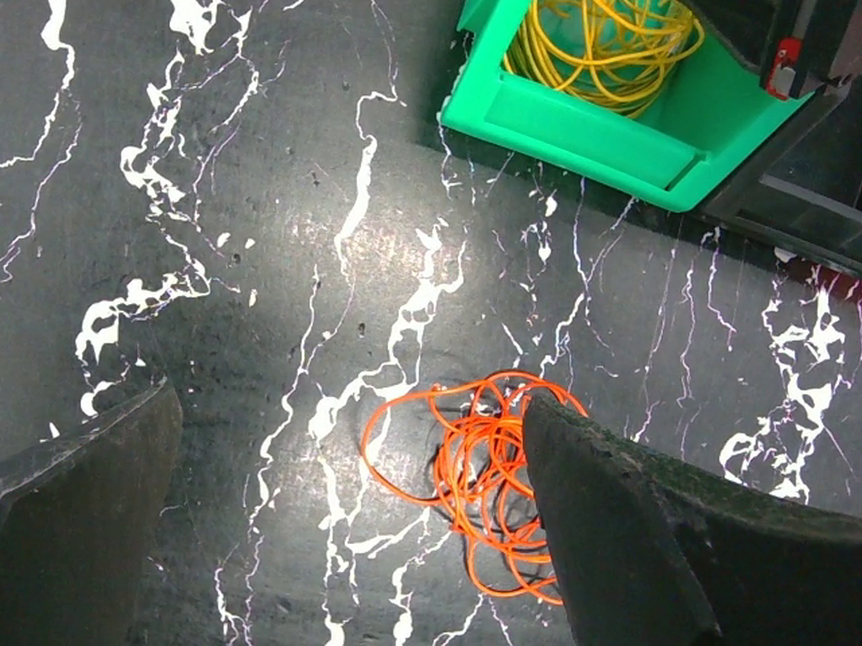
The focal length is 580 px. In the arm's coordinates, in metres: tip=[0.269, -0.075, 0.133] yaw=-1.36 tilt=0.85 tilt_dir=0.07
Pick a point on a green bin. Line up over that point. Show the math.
Green bin: pixel (661, 155)
Where the gripper would land: (308, 357)
Gap right in the picture ≈ 0.142 m
Gap up in the picture ≈ 0.087 m
Picture right, in the arm's axes = (cos(yaw), sin(yaw)) = (cos(-1.36), sin(-1.36)) = (0.209, -0.978)
Picture up, in the arm's axes = (-sin(yaw), cos(yaw)) = (0.978, 0.209)
Move = gap right × picture right + gap up × picture up = 0.142 × (0.209, -0.978) + 0.087 × (0.978, 0.209) = (0.115, -0.121) m
New position = tip + move = (0.269, -0.075) + (0.115, -0.121) = (0.384, -0.196) m
Length of the move = √(0.115² + (-0.121)²) = 0.167 m
Lined up before moving (within 0.02 m)? 0.167 ≥ 0.02, so no
